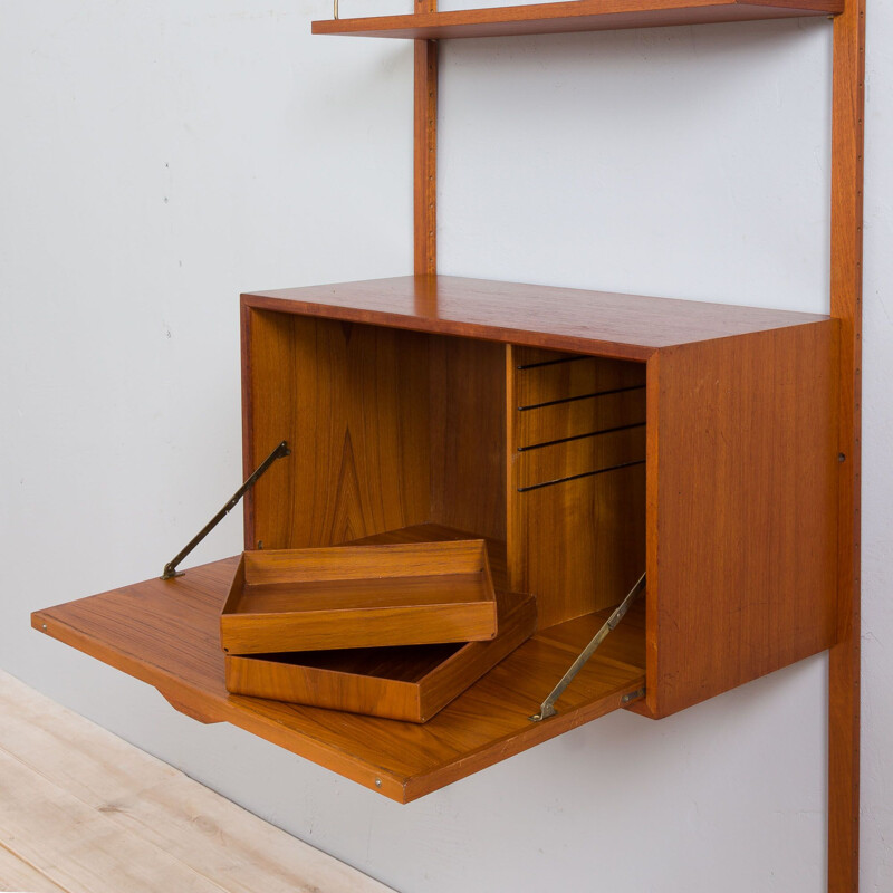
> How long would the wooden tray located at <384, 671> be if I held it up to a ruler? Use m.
0.36 m
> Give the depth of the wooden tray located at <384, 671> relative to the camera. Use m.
2.38 m
